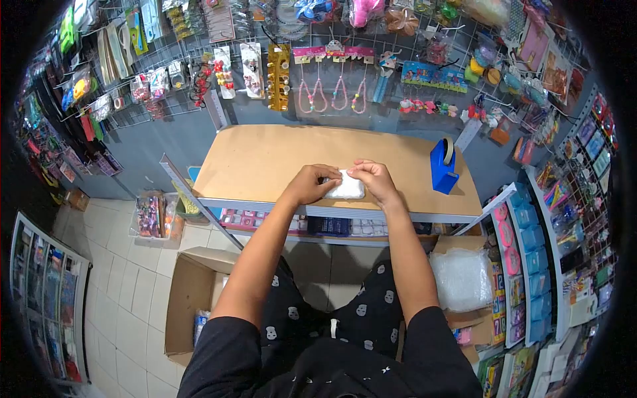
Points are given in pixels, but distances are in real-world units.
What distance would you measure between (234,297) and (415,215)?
0.49 metres

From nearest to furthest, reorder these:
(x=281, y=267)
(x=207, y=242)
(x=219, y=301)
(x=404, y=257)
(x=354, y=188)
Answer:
1. (x=219, y=301)
2. (x=404, y=257)
3. (x=354, y=188)
4. (x=281, y=267)
5. (x=207, y=242)

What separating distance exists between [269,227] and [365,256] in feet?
2.71

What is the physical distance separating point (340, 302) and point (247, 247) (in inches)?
32.50

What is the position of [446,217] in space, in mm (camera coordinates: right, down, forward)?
(398, 45, 512)

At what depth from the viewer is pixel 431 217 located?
20.35 inches

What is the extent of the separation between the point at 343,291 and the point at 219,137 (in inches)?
38.68

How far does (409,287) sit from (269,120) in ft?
2.17

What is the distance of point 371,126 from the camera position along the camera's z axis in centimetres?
63.7

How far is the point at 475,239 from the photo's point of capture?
883 millimetres

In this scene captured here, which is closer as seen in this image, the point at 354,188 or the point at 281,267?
the point at 354,188

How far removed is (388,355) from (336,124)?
70.6cm

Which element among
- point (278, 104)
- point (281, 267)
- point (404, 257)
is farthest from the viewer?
point (281, 267)

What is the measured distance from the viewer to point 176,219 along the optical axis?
3.748 feet

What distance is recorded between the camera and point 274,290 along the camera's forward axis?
0.58 metres

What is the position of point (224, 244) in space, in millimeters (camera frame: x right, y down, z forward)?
(-553, 267, 1197)

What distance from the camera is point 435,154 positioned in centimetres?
54.9

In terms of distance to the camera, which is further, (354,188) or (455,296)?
(455,296)

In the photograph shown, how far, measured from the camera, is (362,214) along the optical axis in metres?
0.71

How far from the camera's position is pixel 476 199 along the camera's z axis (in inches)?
19.25

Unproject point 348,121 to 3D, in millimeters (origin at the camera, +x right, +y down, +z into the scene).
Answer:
(120, -266, 631)

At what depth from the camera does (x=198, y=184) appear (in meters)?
0.52

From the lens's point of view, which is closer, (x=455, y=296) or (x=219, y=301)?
(x=219, y=301)
